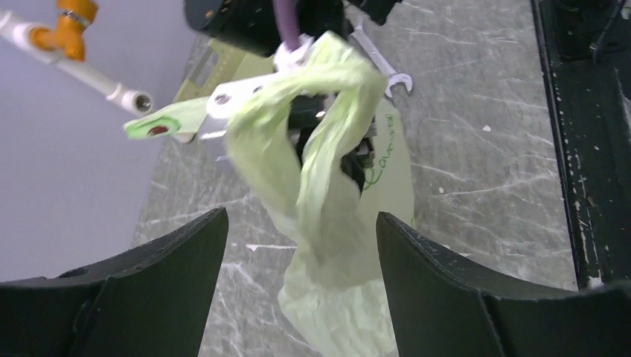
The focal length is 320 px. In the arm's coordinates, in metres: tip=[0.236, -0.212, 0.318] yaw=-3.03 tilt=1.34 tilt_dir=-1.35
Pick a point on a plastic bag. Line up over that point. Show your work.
Plastic bag: pixel (298, 193)
Going straight down, the gripper lands at: (411, 288)
Offset right in the image ~ -0.002 m
Offset up in the image ~ 0.012 m
Image right, in the arm's axes = (cos(yaw), sin(yaw)) = (cos(-3.03), sin(-3.03)) = (-0.994, -0.111)
Image up, in the arm's axes = (-sin(yaw), cos(yaw)) = (0.111, -0.994)
Move = offset right * image right + offset up * image up = -0.002 * (-0.994, -0.111) + 0.012 * (0.111, -0.994) = (0.003, -0.012) m
New position = tip + move = (0.236, -0.212) + (0.003, -0.012) = (0.239, -0.224) m
Distance to move = sqrt(0.003**2 + (-0.012)**2) = 0.012 m
Already lined up (within 0.02 m)? 0.012 < 0.02, so yes
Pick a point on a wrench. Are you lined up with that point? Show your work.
Wrench: pixel (397, 77)
Going straight down, the gripper lands at: (411, 288)
Offset right in the image ~ 0.015 m (as if seen from straight overhead; perspective puts the point's pixel left of the landing spot)
Offset up in the image ~ 0.322 m
Image right, in the arm's axes = (cos(yaw), sin(yaw)) = (cos(-3.03), sin(-3.03)) = (-0.994, -0.111)
Image up, in the arm's axes = (-sin(yaw), cos(yaw)) = (0.111, -0.994)
Move = offset right * image right + offset up * image up = 0.015 * (-0.994, -0.111) + 0.322 * (0.111, -0.994) = (0.021, -0.322) m
New position = tip + move = (0.236, -0.212) + (0.021, -0.322) = (0.257, -0.534) m
Distance to move = sqrt(0.021**2 + (-0.322)**2) = 0.323 m
Lined up (within 0.02 m)? 0.323 >= 0.02, so no
